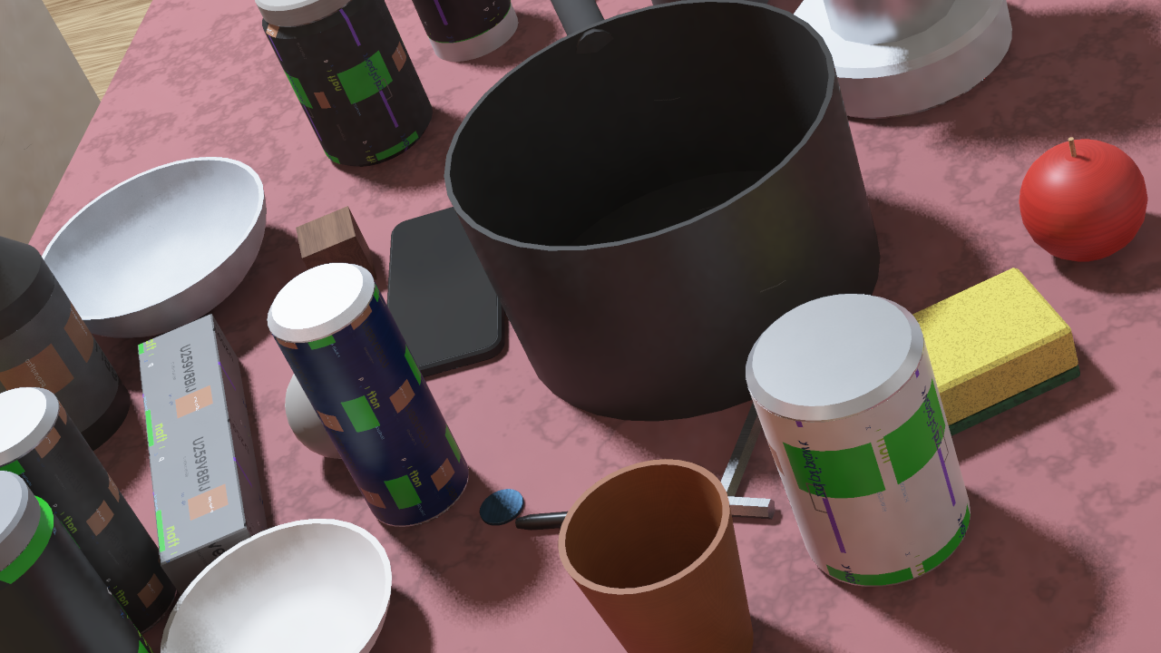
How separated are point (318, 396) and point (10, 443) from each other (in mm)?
140

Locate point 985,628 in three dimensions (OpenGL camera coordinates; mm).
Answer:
(167, -125, -793)

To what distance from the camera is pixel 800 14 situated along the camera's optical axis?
1120 mm

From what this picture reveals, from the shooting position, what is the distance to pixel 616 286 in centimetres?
89.1

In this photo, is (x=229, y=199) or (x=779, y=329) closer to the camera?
(x=779, y=329)

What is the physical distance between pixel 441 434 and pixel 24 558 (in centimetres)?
20.8

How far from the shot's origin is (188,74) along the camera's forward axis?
1.382m

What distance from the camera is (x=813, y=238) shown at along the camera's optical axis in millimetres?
911

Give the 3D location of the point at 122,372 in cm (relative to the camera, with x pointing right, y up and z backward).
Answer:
(-26.8, -2.7, -112.9)

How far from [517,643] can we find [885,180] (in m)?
0.338

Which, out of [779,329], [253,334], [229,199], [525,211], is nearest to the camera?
[779,329]

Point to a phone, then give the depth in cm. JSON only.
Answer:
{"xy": [442, 295], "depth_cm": 107.2}

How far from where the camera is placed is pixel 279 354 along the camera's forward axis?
43.04 inches

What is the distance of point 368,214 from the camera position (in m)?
1.172

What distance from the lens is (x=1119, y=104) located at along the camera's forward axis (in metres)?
1.021

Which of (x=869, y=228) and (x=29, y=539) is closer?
(x=29, y=539)

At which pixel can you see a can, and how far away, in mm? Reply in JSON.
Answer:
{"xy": [83, 501], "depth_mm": 901}

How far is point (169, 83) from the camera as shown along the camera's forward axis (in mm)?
1381

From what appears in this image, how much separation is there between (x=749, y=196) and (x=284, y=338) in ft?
0.724
